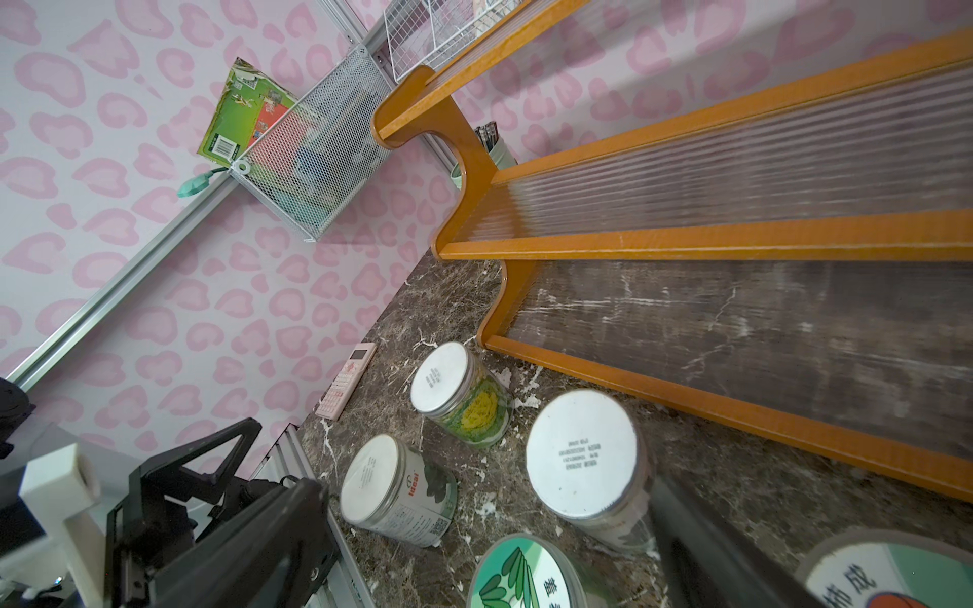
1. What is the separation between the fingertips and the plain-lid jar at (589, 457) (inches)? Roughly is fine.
7 inches
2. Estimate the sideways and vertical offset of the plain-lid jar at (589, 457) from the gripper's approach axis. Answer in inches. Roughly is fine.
3 inches to the right, 4 inches down
